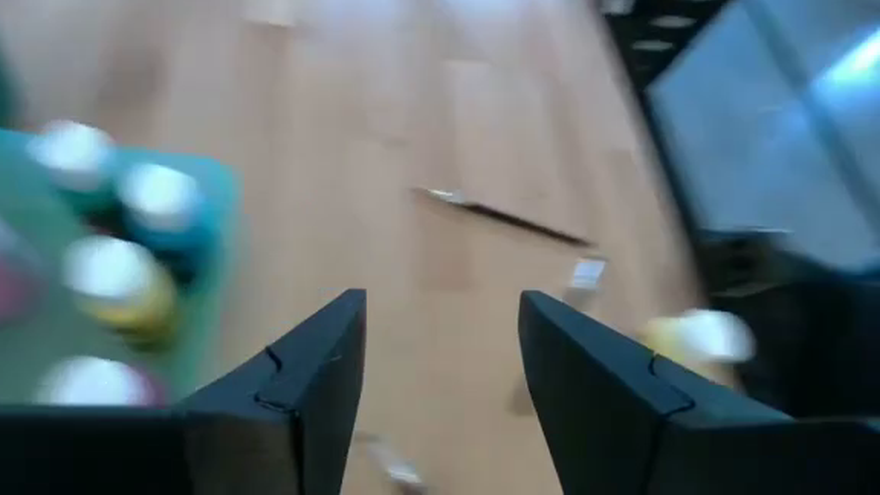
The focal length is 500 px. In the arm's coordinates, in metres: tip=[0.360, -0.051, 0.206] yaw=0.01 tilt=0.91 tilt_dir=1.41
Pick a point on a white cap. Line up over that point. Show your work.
White cap: at (158, 190)
Spot straight below the gripper: (338, 443)
Offset right in the image: about -0.101 m
Offset up in the image: about 0.092 m
Image right, in the arm's axes = (cos(yaw), sin(yaw)) = (cos(0.01), sin(0.01)) = (1.000, 0.010)
Image up, in the arm's axes = (-sin(yaw), cos(yaw)) = (-0.010, 1.000)
Move = offset right * image right + offset up * image up = -0.101 * (1.000, 0.010) + 0.092 * (-0.010, 1.000) = (-0.102, 0.091) m
Goal = tip + move = (0.360, -0.051) + (-0.102, 0.091) = (0.258, 0.040) m
Length of the move = sqrt((-0.102)^2 + 0.091^2) = 0.137 m
Lined up already (within 0.02 m)? 0.137 >= 0.02, so no
